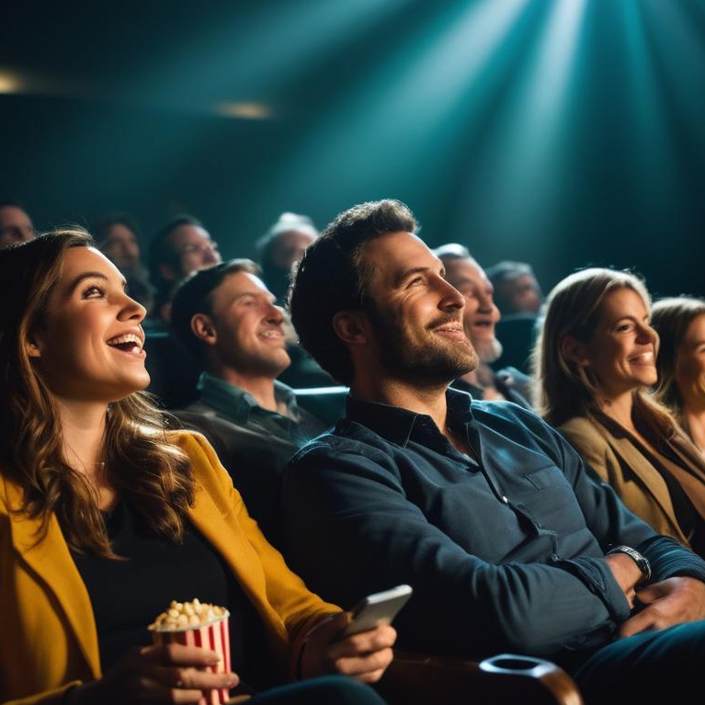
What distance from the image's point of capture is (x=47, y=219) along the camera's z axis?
17.4 ft

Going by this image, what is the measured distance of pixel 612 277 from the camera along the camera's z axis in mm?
2231

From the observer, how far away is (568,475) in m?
1.71

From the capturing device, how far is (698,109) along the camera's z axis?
5.08 metres

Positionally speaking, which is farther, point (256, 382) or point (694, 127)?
point (694, 127)

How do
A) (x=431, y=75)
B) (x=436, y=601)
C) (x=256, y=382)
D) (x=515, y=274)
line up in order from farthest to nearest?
(x=431, y=75) > (x=515, y=274) > (x=256, y=382) > (x=436, y=601)

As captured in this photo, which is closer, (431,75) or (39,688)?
(39,688)

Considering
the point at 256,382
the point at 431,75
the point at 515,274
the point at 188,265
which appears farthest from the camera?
the point at 431,75

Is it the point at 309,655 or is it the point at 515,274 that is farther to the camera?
the point at 515,274

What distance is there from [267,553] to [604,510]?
618 mm

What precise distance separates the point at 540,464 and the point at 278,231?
253 cm

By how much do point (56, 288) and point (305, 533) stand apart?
49 centimetres

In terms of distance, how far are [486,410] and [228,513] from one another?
0.55m

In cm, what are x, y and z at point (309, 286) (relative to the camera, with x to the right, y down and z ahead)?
(-8, -12, 173)

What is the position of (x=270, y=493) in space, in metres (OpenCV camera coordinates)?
(-0.13, 0.22, 1.54)

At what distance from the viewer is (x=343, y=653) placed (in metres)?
1.16

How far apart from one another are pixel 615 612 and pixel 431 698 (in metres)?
0.34

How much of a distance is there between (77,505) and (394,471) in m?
0.48

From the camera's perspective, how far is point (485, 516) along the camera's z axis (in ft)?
4.82

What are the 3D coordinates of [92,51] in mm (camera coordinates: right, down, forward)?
(-1382, -1602, 5152)

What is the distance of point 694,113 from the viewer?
510 centimetres

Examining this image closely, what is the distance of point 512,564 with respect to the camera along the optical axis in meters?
1.33

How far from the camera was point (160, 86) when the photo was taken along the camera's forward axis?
5.42 metres
